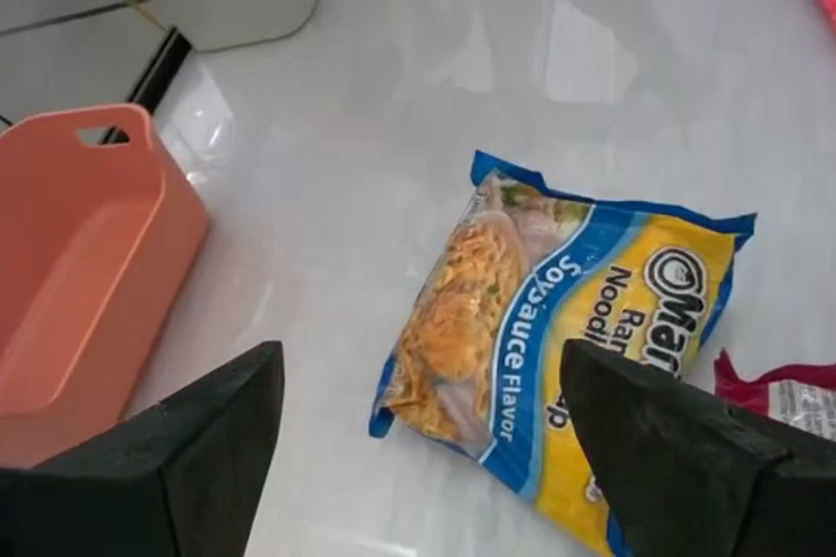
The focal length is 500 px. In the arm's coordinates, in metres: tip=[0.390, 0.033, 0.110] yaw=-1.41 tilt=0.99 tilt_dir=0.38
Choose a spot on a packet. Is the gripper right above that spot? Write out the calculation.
Packet: pixel (564, 268)
Going straight down, the gripper lands at: (485, 469)
Error right in the image ≈ 0.041 m
Error up in the image ≈ 0.070 m
Image right, in the arm's axes = (cos(yaw), sin(yaw)) = (cos(-1.41), sin(-1.41)) = (0.160, -0.987)
Image up, in the arm's axes = (-sin(yaw), cos(yaw)) = (0.987, 0.160)
Move = error right * image right + error up * image up = 0.041 * (0.160, -0.987) + 0.070 * (0.987, 0.160) = (0.076, -0.029) m
New position = tip + move = (0.390, 0.033) + (0.076, -0.029) = (0.466, 0.004) m
Distance to move = sqrt(0.076^2 + (-0.029)^2) = 0.081 m
Lined up (within 0.02 m)? 0.081 >= 0.02, so no
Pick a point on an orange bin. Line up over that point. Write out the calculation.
Orange bin: pixel (30, 287)
Going straight down, the gripper lands at: (485, 469)
Error right in the image ≈ -0.286 m
Error up in the image ≈ 0.139 m
Image right, in the arm's axes = (cos(yaw), sin(yaw)) = (cos(-1.41), sin(-1.41)) = (0.160, -0.987)
Image up, in the arm's axes = (-sin(yaw), cos(yaw)) = (0.987, 0.160)
Move = error right * image right + error up * image up = -0.286 * (0.160, -0.987) + 0.139 * (0.987, 0.160) = (0.091, 0.305) m
New position = tip + move = (0.390, 0.033) + (0.091, 0.305) = (0.481, 0.338) m
Distance to move = sqrt(0.091^2 + 0.305^2) = 0.318 m
Lined up to begin with (within 0.02 m)? 0.318 >= 0.02, so no
